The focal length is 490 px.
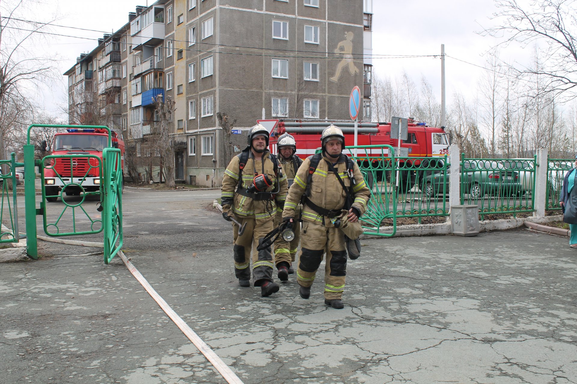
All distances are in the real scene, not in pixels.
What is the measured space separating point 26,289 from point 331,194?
11.6ft

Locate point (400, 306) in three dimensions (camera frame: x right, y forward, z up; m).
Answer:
(1.12, 4.86, -1.14)

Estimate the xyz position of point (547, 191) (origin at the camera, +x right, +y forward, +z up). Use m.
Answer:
(6.00, 11.30, 0.01)

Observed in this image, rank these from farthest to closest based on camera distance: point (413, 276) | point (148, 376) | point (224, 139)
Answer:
point (224, 139), point (413, 276), point (148, 376)

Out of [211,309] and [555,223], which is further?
[555,223]

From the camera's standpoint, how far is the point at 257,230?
214 inches

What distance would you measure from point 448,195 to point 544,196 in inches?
90.2

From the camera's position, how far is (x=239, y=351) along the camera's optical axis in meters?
3.66

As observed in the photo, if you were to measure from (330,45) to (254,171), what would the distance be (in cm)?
3154

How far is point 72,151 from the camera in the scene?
17.7 meters

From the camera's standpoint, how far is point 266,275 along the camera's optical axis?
5.16 meters

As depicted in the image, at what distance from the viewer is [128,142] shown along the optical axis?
45719 mm

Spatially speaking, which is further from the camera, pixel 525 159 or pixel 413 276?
pixel 525 159

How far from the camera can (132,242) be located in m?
8.61

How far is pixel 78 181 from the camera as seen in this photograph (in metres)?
9.74

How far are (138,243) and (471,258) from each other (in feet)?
18.2

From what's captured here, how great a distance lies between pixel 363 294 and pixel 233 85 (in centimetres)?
2899

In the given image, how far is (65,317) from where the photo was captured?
175 inches

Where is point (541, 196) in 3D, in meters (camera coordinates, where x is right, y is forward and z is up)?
(5.74, 11.09, -0.10)

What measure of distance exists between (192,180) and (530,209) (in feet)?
97.4

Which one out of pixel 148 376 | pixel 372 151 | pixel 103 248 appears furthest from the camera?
pixel 372 151

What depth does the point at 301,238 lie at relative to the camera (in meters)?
4.98
